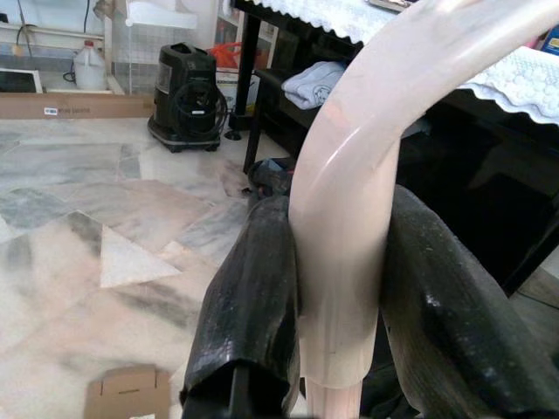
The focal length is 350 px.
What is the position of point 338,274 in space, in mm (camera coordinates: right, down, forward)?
(12, 14, 72)

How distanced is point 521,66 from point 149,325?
0.999 meters

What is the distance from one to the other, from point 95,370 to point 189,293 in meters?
0.272

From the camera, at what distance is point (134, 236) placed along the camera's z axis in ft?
3.517

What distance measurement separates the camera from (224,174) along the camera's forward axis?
144.2cm

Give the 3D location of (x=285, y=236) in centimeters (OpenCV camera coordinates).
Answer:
(0.1, 0.6, 7.1)

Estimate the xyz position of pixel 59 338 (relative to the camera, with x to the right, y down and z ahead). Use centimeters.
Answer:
(-48.9, 29.9, 79.6)

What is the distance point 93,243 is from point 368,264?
1.095 m

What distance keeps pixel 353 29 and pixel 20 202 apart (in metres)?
1.123

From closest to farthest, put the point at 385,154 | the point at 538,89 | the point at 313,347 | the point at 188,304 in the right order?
the point at 385,154 → the point at 313,347 → the point at 538,89 → the point at 188,304

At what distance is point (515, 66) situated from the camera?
2.386 feet

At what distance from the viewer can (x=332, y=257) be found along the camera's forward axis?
0.230ft

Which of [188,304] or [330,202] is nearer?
[330,202]

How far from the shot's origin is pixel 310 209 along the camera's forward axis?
67 mm

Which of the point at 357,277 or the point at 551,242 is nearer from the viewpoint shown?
the point at 357,277

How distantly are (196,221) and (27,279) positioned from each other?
480mm

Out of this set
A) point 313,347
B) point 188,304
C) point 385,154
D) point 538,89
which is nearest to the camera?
point 385,154

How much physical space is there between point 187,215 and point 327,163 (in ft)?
3.855

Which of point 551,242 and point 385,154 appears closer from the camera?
point 385,154

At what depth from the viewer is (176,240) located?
3.582ft

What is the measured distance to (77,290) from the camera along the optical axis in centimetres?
89.0

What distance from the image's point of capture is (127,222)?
111.3 centimetres

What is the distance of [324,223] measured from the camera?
67 mm
